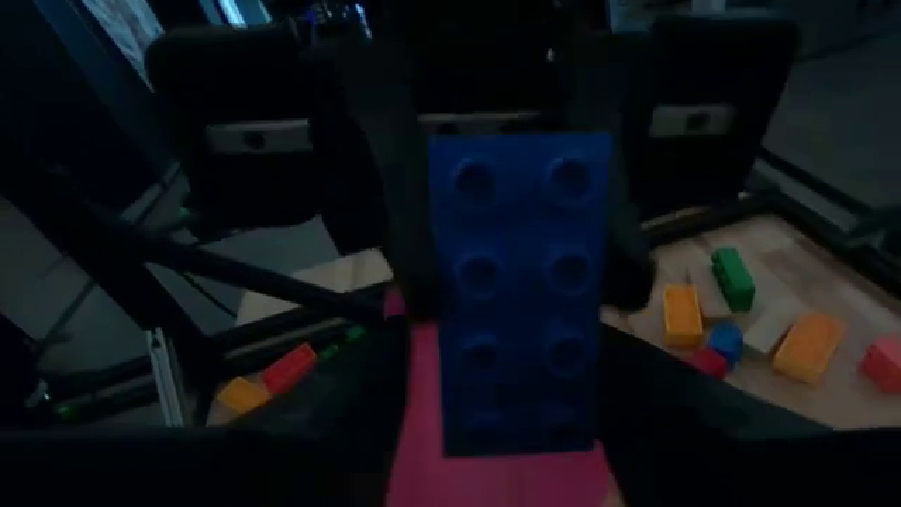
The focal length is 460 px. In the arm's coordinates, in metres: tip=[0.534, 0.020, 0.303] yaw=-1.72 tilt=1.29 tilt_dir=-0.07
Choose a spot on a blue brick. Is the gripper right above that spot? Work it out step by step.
Blue brick: at (517, 185)
Where the gripper would land: (500, 334)
Gap right in the picture ≈ 0.012 m
Gap up in the picture ≈ -0.005 m, ignoring height (the point only appears above the landing spot because of the viewpoint)
Picture right, in the arm's axes = (cos(yaw), sin(yaw)) = (cos(-1.72), sin(-1.72)) = (-0.149, -0.989)
Picture up, in the arm's axes = (-sin(yaw), cos(yaw)) = (0.989, -0.149)
Move = gap right × picture right + gap up × picture up = 0.012 × (-0.149, -0.989) + (-0.005) × (0.989, -0.149) = (-0.007, -0.011) m
Target = tip + move = (0.534, 0.020) + (-0.007, -0.011) = (0.527, 0.009) m
Distance to move = √((-0.007)² + (-0.011)²) = 0.013 m
Lined up (within 0.02 m)? 0.013 < 0.02, so yes
